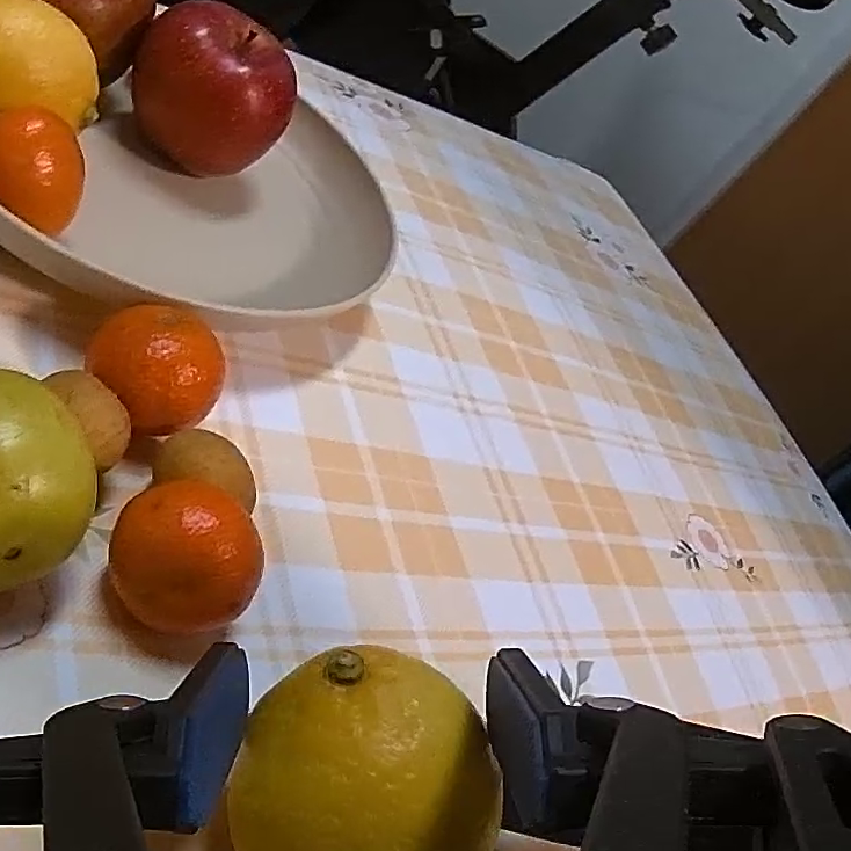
Can you confirm whether the orange located at <183, 547> is wider than 7 centimetres? Answer yes or no. Answer: No.
is the white plate located at <293, 239> farther from the camera than the orange located at <183, 547> or closer? one word please Answer: Farther.
Does the white plate located at <293, 239> need to move down or up in the image so that it reaches the orange located at <183, 547>? Answer: Down.
Tell me which way the orange located at <183, 547> should move sideways to be centred in the frame. Answer: Right.
